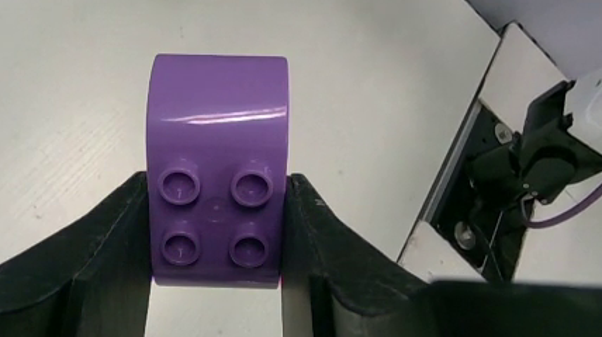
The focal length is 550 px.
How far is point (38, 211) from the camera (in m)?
0.380
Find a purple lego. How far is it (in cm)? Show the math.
Pixel: (218, 108)
Opposite edges: (217, 56), (217, 284)
Apparent size = 284 − 56 = 228 px
True size ≈ 5.3 cm
Distance from the camera = focal length × true size / apparent size = 550 × 5.3 / 228 = 12.8 cm
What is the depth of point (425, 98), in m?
0.624
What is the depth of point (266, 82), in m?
0.123
